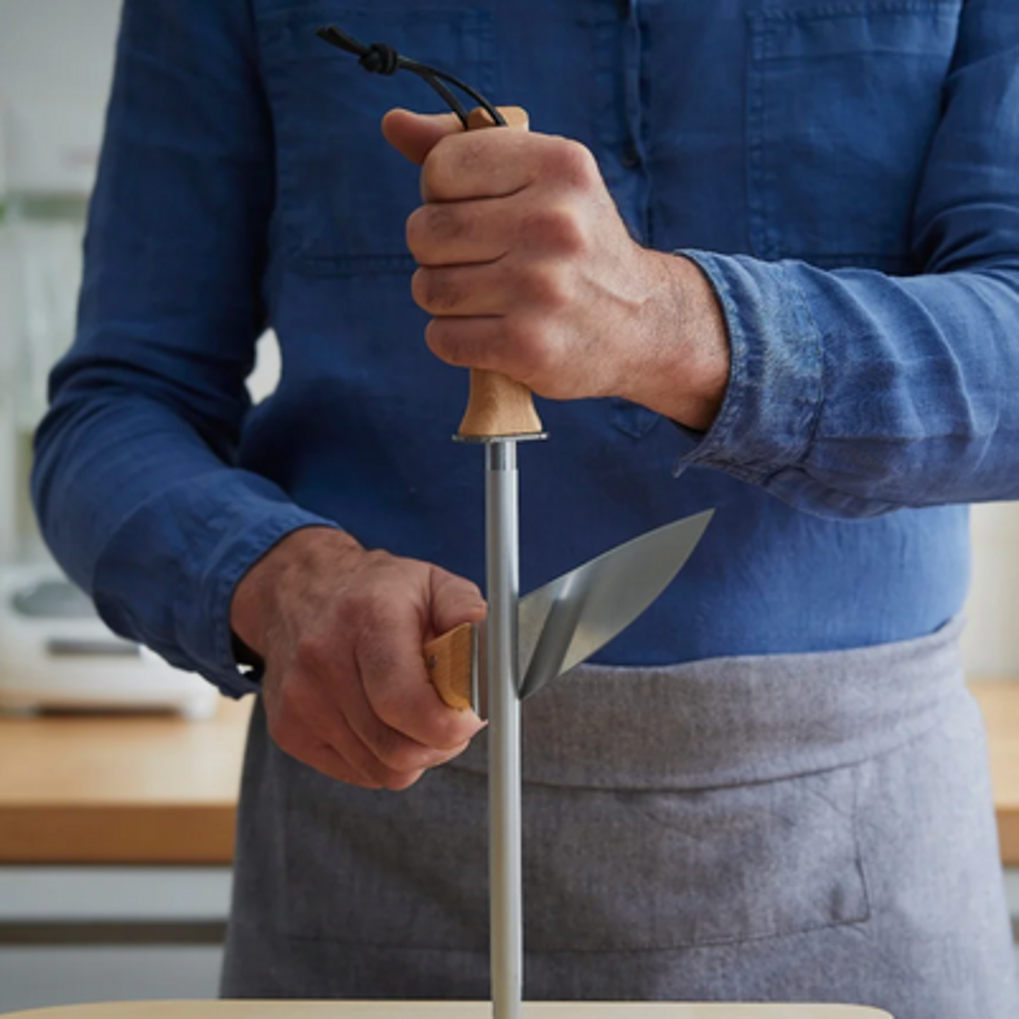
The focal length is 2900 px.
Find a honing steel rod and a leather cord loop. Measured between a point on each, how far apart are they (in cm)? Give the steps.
Honing steel rod: at (504, 733), depth: about 111.3 cm
Leather cord loop: at (423, 69), depth: about 106.6 cm
Offset in the image plane: about 24.8 cm
Depth offset = 111.3 - 106.6 = 4.7 cm
Straight-line distance = sqrt(offset in the image plane^2 + depth offset^2) = sqrt(24.8^2 + 4.7^2) = 25.2 cm
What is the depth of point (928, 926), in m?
1.338
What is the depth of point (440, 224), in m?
1.076
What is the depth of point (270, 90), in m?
1.348
